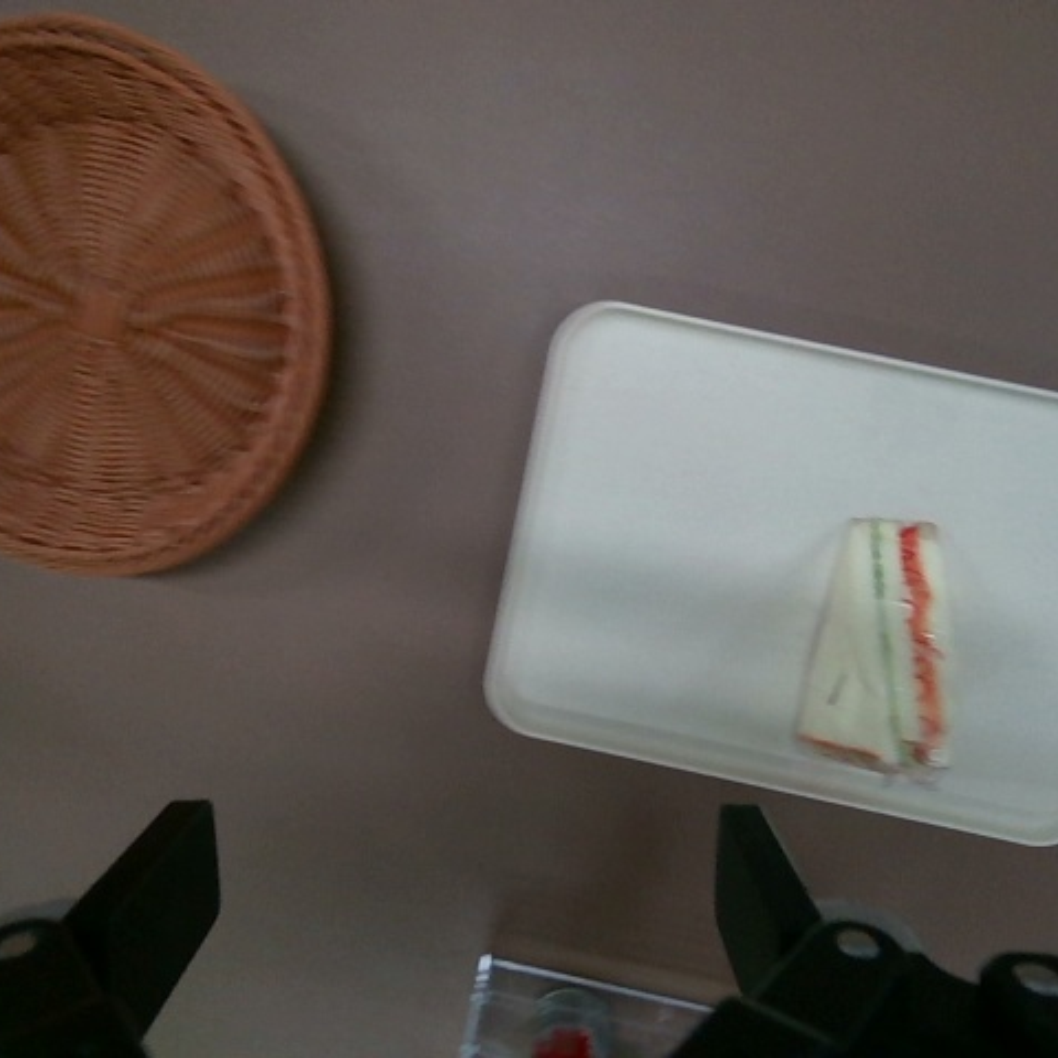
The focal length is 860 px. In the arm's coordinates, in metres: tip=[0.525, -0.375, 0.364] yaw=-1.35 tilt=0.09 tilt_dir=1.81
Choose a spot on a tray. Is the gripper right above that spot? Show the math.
Tray: pixel (704, 461)
Spot straight below the gripper: (569, 527)
Error right in the picture ≈ 0.079 m
Error up in the picture ≈ 0.040 m
Picture right, in the arm's axes = (cos(yaw), sin(yaw)) = (cos(-1.35), sin(-1.35)) = (0.219, -0.976)
Picture up, in the arm's axes = (-sin(yaw), cos(yaw)) = (0.976, 0.219)
Move = error right · picture right + error up · picture up = 0.079 · (0.219, -0.976) + 0.040 · (0.976, 0.219) = (0.056, -0.068) m
New position = tip + move = (0.525, -0.375) + (0.056, -0.068) = (0.581, -0.443) m
Distance to move = √(0.056² + (-0.068)²) = 0.088 m
Lined up (within 0.02 m)? 0.088 ≥ 0.02, so no
